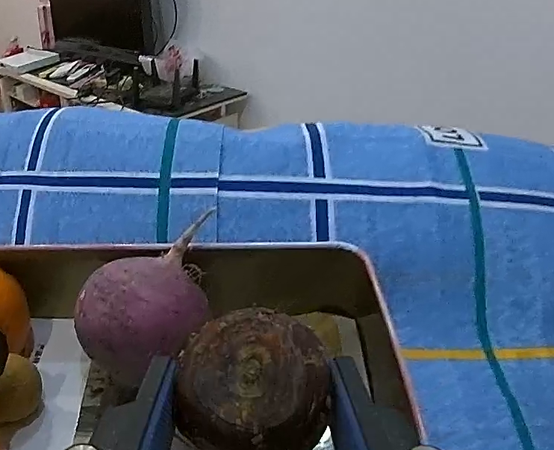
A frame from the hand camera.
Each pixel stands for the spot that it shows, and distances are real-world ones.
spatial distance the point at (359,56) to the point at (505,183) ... 106.7 centimetres
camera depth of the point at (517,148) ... 23.5 centimetres
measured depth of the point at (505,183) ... 22.0 centimetres
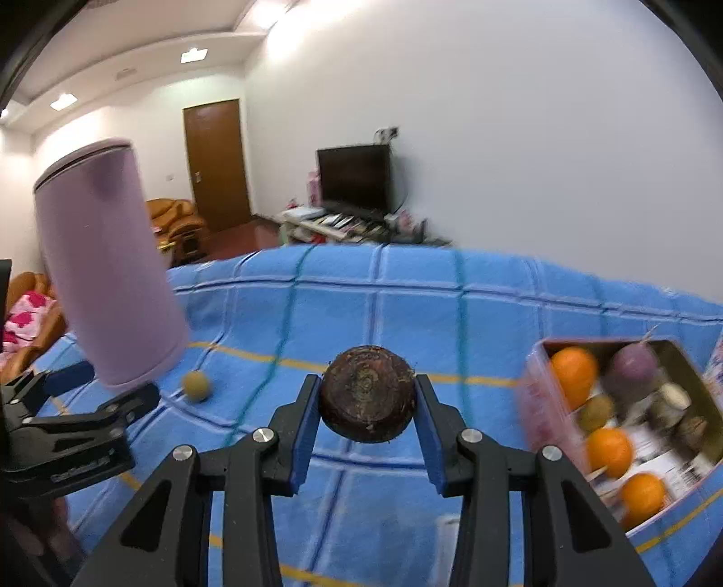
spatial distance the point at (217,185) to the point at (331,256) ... 423.4 centimetres
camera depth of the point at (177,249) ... 252.6 centimetres
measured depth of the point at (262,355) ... 23.5 centimetres
